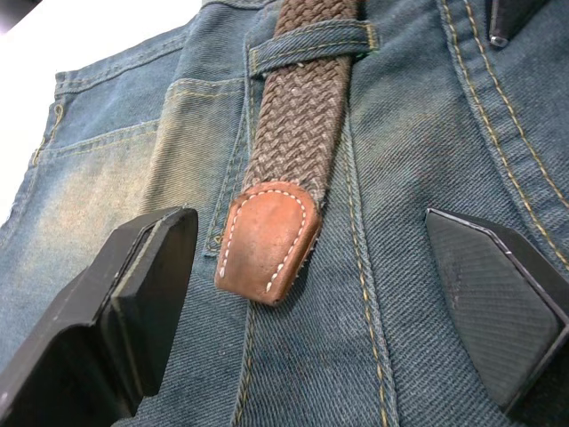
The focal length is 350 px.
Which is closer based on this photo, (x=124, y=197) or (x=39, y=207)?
(x=124, y=197)

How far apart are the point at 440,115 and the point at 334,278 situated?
61 mm

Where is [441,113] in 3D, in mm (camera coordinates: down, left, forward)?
(-32, -50, 110)

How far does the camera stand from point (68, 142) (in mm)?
273

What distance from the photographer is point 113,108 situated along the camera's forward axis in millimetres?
250

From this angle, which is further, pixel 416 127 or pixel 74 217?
pixel 74 217

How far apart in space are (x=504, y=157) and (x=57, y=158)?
29.6cm

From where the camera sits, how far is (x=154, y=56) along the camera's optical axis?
249mm

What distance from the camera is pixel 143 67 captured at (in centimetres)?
25.3

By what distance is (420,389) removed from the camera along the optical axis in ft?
0.27

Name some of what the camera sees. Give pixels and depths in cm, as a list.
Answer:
- dark-brown braided belt [307,116]: 12.7 cm

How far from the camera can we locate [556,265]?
0.271 feet

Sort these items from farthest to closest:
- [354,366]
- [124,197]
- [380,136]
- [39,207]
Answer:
[39,207] → [124,197] → [380,136] → [354,366]

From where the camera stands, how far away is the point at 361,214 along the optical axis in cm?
10.7

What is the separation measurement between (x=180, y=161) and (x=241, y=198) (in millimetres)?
64

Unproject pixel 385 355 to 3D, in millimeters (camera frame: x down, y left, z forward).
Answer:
(36, -26, 87)

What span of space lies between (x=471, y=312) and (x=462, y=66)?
7.9cm

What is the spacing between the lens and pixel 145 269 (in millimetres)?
65
